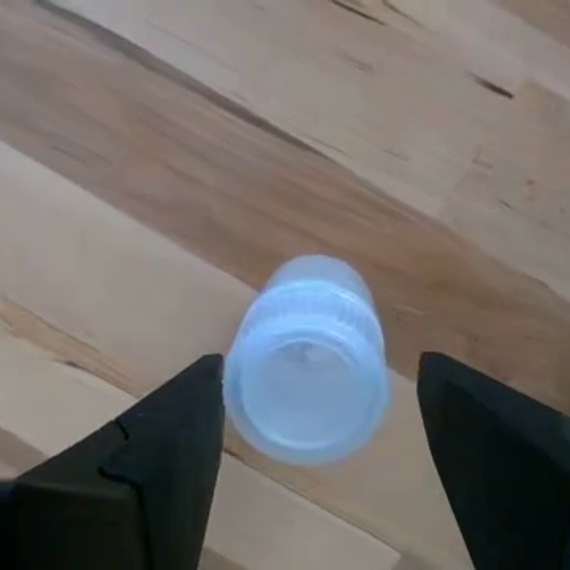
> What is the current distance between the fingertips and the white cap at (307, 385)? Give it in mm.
15 mm
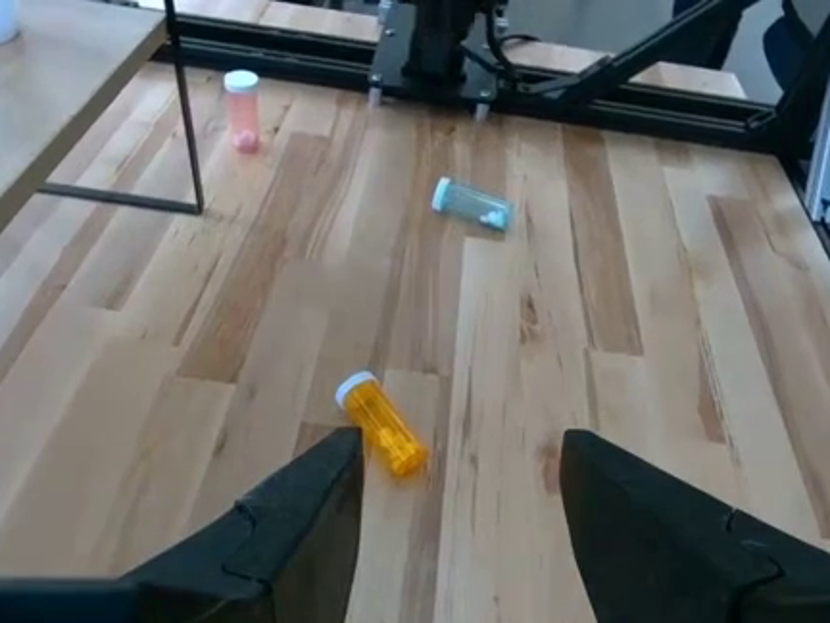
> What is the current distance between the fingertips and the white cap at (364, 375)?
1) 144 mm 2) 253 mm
2
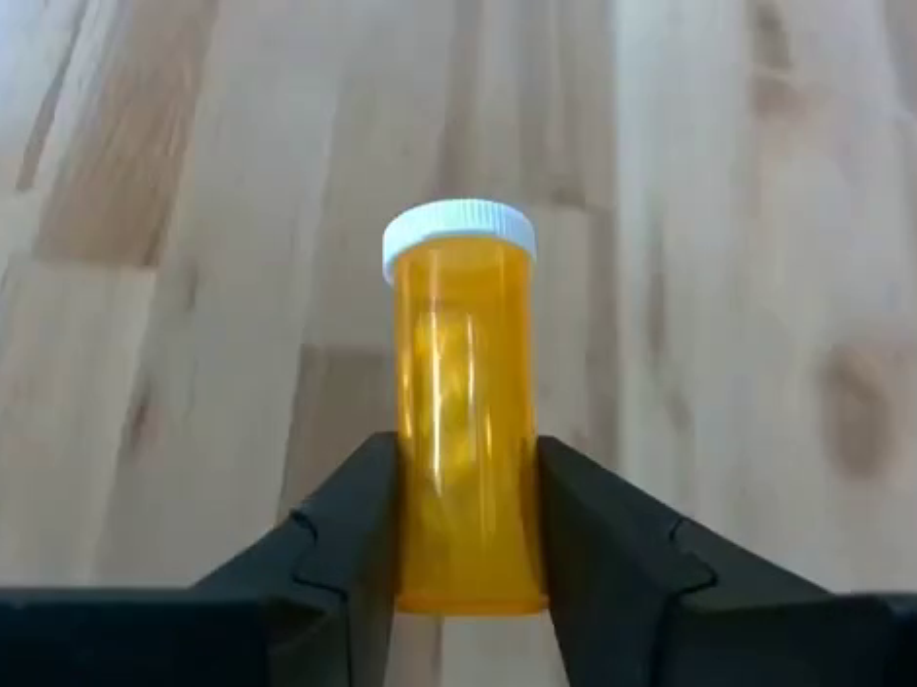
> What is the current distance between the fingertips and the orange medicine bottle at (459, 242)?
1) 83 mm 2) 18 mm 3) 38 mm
3
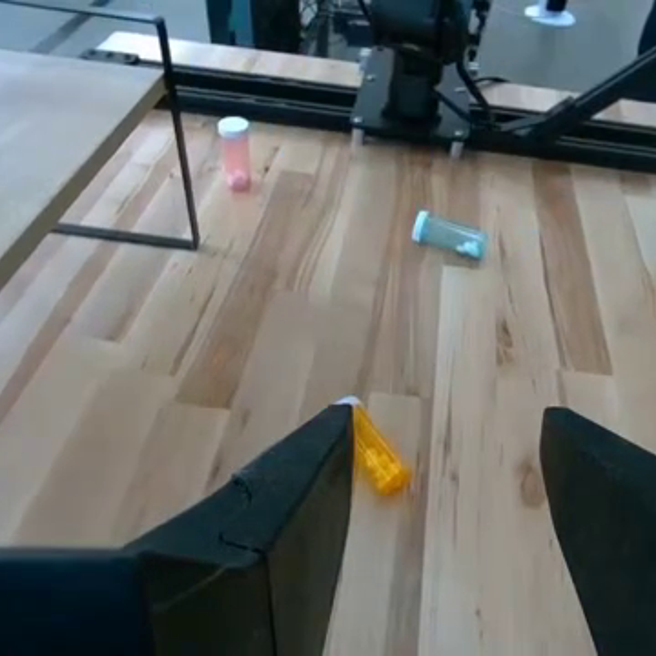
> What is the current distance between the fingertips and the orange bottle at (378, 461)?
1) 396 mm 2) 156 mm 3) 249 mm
3
